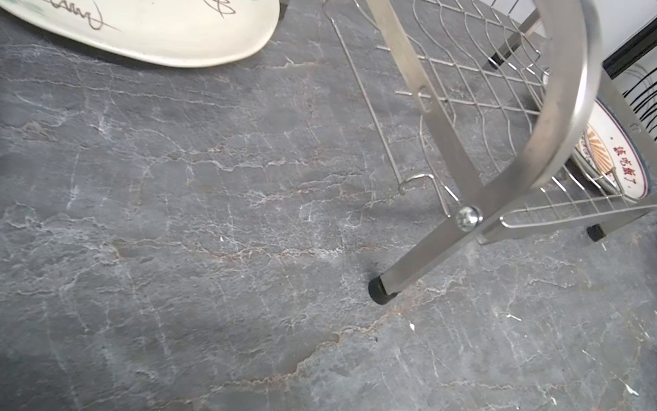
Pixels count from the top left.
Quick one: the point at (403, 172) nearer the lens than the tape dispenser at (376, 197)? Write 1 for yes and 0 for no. I don't see a tape dispenser.
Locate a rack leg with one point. (384, 293)
